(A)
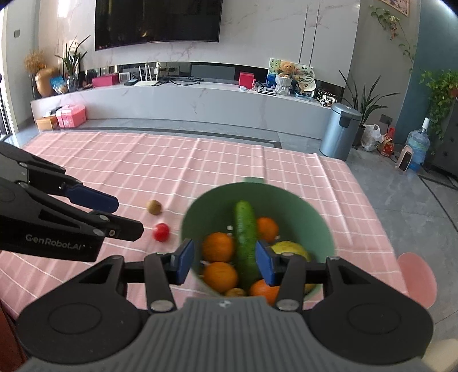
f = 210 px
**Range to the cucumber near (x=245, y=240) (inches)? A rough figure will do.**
Approx. 11 in.

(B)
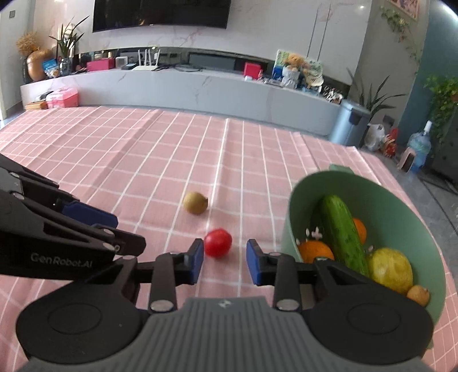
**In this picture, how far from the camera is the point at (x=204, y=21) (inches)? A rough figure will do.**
Approx. 48 in.

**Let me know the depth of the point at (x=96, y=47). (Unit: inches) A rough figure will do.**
Approx. 54 in.

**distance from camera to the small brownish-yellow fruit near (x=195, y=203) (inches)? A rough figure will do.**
Approx. 9 in.

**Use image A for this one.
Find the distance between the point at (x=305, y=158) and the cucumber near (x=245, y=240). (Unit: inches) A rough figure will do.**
Approx. 15 in.

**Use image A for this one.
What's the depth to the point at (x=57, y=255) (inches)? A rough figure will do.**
Approx. 3 in.

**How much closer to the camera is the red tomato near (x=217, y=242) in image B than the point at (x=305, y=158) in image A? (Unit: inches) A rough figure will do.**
14 in.

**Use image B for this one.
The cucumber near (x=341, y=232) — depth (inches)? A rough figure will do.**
Approx. 7 in.

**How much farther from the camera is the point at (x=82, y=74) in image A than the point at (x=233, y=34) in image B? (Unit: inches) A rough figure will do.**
12 in.

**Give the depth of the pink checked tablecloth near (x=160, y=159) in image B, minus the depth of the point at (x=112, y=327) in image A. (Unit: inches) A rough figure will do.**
11 in.

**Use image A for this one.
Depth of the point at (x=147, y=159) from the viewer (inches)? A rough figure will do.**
Approx. 19 in.

